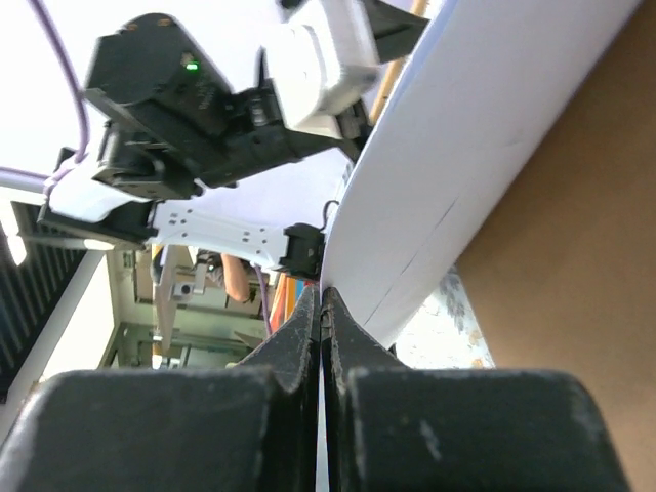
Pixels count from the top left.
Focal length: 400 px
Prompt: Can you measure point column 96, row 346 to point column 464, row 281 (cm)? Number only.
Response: 522.2

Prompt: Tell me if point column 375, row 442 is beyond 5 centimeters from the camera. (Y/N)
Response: N

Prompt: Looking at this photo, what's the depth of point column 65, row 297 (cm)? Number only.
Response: 408.9

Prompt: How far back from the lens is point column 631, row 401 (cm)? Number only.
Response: 21.0

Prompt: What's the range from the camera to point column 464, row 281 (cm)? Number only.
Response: 38.2

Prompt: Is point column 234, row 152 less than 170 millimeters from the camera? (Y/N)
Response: N

